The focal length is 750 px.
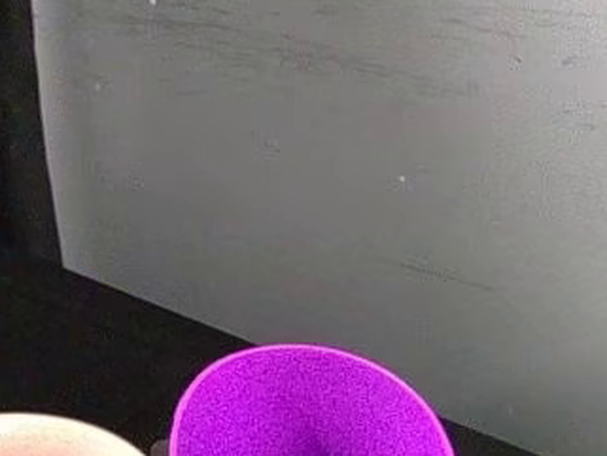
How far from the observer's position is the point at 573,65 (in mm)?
646

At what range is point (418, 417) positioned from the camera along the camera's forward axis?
153 mm

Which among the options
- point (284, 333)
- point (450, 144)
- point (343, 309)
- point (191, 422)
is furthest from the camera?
point (284, 333)

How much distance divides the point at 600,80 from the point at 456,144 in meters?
0.138

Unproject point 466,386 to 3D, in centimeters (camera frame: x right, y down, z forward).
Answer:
(16.8, 16.5, 79.7)

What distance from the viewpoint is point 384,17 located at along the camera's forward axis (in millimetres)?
711

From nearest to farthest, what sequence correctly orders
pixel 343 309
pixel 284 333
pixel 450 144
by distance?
pixel 450 144, pixel 343 309, pixel 284 333

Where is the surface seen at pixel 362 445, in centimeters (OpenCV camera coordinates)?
(1.2, 4.7, 16.4)

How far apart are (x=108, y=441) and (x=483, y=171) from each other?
0.503 m

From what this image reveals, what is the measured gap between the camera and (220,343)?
51.1cm

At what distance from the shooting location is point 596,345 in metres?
0.717

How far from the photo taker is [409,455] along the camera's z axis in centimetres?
15.6

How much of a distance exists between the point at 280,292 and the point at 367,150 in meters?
0.211

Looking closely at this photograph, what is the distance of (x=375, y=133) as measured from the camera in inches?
29.65

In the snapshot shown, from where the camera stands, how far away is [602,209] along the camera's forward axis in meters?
0.673

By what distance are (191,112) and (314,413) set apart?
722 mm

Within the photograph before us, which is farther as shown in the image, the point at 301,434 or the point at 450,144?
the point at 450,144

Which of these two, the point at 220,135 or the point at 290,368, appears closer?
the point at 290,368

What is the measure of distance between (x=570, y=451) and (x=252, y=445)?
683 millimetres

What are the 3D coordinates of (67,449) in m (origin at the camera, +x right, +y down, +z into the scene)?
(-0.096, 0.090, 0.299)

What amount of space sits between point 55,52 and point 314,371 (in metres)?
0.870

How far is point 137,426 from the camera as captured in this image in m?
0.428

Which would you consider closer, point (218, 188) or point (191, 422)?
point (191, 422)
